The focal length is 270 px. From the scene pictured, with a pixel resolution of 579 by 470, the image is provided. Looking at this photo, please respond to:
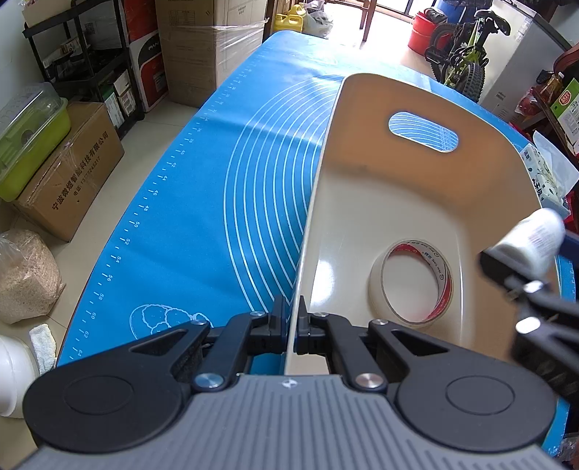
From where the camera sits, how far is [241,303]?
21.6 centimetres

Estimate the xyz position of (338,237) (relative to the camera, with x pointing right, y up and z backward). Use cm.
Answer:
(4.6, -0.2, -25.3)

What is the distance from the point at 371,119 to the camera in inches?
9.40

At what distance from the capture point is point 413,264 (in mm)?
250

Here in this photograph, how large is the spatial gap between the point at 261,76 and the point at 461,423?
17.42 inches

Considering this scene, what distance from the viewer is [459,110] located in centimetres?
20.5

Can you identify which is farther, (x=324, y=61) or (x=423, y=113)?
(x=324, y=61)

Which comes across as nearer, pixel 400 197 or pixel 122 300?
pixel 122 300

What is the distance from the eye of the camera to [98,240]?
2.179 ft

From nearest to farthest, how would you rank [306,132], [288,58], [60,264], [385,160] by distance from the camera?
[385,160] < [306,132] < [288,58] < [60,264]

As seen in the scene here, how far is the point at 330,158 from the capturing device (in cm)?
27.6

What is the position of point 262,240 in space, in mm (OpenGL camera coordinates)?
(-25, -5, -245)

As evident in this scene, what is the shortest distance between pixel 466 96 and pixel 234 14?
74.0cm

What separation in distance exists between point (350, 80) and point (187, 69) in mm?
875

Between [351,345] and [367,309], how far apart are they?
0.159 metres

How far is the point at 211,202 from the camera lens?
25.7 centimetres

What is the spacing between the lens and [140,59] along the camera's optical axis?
71.4 centimetres

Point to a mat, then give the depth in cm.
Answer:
(225, 188), 26.6 cm
